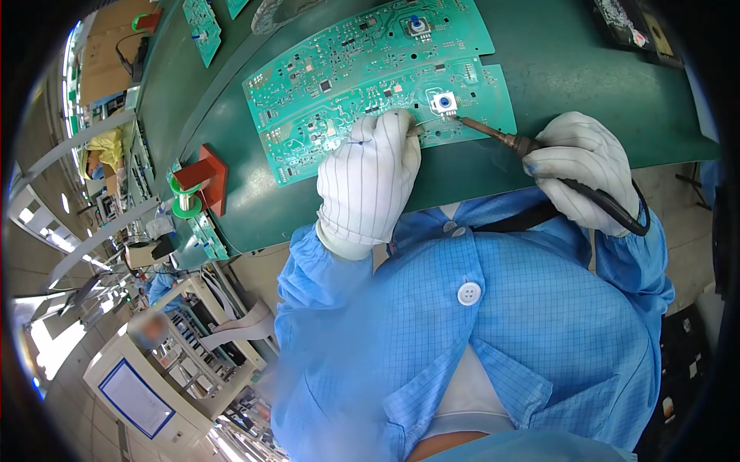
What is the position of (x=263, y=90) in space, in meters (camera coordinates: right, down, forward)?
(-0.135, -0.189, 0.234)

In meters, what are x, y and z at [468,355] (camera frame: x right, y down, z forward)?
(0.080, 0.095, 0.167)

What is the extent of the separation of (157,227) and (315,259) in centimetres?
86.8

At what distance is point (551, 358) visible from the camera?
0.423ft

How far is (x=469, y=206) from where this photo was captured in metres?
0.29

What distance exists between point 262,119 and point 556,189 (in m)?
0.33

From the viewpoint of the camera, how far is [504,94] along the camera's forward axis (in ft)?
0.53

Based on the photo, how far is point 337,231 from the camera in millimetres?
212

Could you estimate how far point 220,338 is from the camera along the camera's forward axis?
92.7cm

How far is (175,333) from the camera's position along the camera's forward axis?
778 millimetres

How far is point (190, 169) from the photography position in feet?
1.14

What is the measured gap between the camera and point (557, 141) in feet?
0.41

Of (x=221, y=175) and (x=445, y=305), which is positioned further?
(x=221, y=175)

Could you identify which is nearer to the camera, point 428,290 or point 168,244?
point 428,290

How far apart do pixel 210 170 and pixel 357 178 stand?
35.2 centimetres

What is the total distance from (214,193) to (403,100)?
1.377ft

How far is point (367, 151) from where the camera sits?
175 mm

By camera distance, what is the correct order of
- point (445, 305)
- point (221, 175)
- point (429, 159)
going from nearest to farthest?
point (445, 305), point (429, 159), point (221, 175)

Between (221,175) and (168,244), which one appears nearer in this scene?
(221,175)

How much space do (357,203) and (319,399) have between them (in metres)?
0.18

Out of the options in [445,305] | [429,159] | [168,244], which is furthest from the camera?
[168,244]

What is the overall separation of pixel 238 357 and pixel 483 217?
1.35 m

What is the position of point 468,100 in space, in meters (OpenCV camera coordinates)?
(0.090, -0.129, 0.179)
